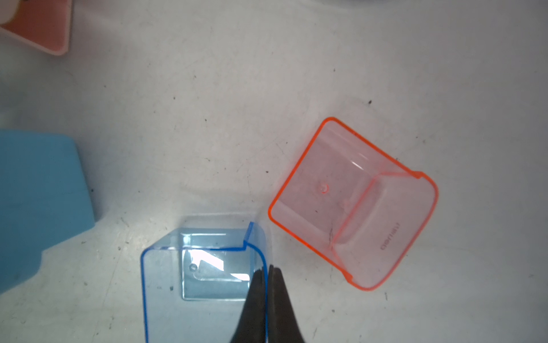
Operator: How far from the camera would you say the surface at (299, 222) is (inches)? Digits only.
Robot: 4.6
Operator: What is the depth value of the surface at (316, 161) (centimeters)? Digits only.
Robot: 11.2
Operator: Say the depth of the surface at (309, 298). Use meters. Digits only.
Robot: 0.121
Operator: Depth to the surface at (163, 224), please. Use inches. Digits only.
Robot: 4.4
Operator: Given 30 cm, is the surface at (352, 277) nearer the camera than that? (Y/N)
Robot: Y
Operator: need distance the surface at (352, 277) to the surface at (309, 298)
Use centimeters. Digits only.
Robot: 2.9
